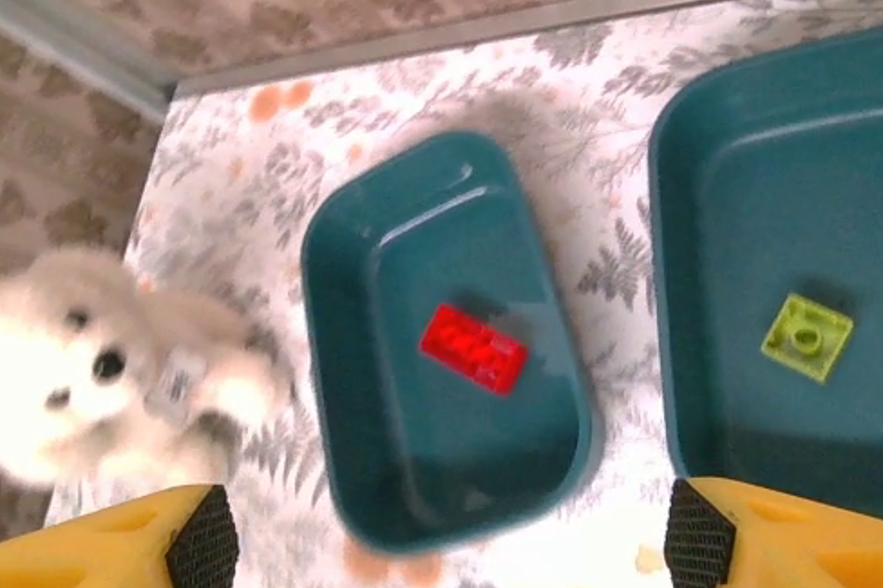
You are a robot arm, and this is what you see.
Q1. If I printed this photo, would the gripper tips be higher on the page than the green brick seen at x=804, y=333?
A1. No

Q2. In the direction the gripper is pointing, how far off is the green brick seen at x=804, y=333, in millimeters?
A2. 234 millimeters

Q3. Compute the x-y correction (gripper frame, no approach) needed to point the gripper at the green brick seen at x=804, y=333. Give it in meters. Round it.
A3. Right by 0.18 meters and down by 0.12 meters

